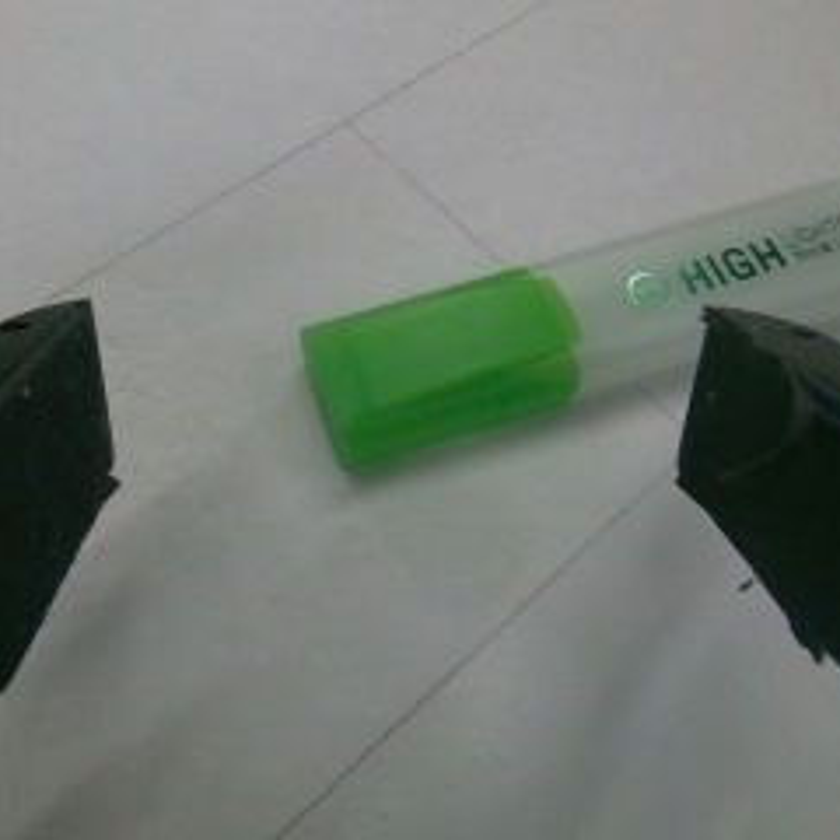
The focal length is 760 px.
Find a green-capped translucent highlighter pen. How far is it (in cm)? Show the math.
Pixel: (477, 355)
Endpoints: (629, 244), (664, 368)
Span in pixels = sqrt((664 - 629)^2 + (368 - 244)^2) = 129 px
Real span: about 2.2 cm
Distance from the camera = focal length * real span / span in pixels = 760 * 2.2 / 129 = 13.0 cm
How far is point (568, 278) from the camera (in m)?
0.126
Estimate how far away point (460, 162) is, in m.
0.154
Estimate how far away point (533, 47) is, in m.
0.167
